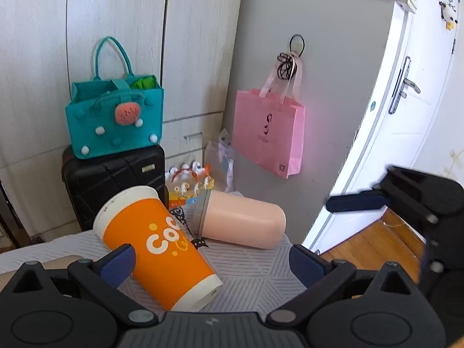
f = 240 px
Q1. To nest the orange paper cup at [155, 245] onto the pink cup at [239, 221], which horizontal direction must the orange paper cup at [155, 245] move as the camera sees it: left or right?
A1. Right

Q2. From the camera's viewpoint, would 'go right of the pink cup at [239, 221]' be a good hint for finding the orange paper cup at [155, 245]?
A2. No

